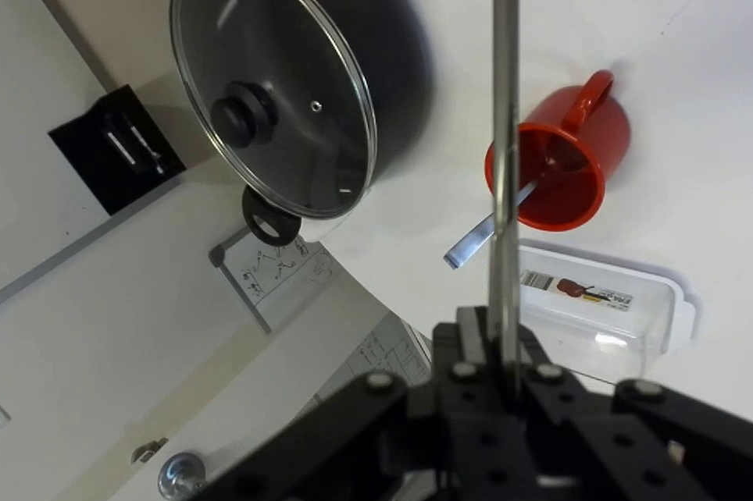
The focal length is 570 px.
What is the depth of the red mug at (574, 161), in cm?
43.0
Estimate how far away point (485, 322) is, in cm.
16.4
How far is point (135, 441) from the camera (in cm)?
120.5
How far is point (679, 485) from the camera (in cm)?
8.9
